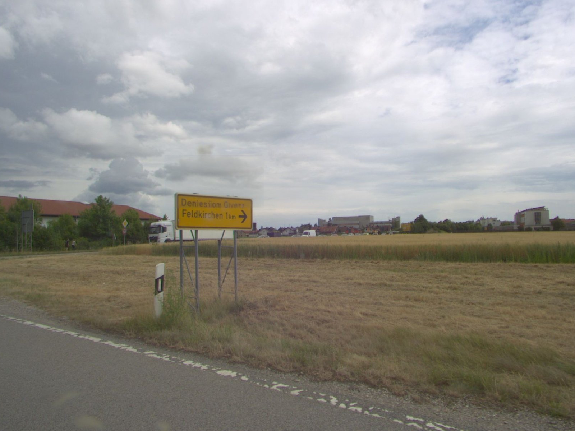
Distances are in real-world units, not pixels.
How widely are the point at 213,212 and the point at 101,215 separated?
178 ft

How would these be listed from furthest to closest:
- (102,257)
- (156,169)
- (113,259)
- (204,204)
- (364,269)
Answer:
1. (102,257)
2. (113,259)
3. (364,269)
4. (204,204)
5. (156,169)

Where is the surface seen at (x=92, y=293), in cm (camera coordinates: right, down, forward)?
(-534, 206, 967)

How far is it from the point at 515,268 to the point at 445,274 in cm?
503

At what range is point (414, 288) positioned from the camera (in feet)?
32.1

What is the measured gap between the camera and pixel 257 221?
26.8 feet

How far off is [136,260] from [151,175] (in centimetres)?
1743

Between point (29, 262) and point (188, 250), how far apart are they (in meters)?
9.67

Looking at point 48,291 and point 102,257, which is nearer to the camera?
point 48,291

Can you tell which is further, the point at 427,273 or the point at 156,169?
the point at 427,273

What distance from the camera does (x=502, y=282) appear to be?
34.4 feet

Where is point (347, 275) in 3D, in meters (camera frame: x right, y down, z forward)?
(2.17, 2.10, 12.75)

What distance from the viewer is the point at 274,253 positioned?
2303 centimetres

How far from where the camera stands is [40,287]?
10.9 metres

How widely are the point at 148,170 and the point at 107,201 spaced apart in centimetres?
5660

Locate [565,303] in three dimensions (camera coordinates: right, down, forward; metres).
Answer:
(6.16, 1.87, 7.73)

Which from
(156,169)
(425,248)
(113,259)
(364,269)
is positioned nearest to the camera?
(156,169)

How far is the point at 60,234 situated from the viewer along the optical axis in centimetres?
5009

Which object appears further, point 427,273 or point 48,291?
point 427,273

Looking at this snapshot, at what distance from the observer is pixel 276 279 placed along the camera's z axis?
12.3 m

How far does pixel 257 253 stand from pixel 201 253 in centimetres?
482

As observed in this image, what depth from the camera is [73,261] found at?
2200 cm

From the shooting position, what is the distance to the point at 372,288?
10250 millimetres
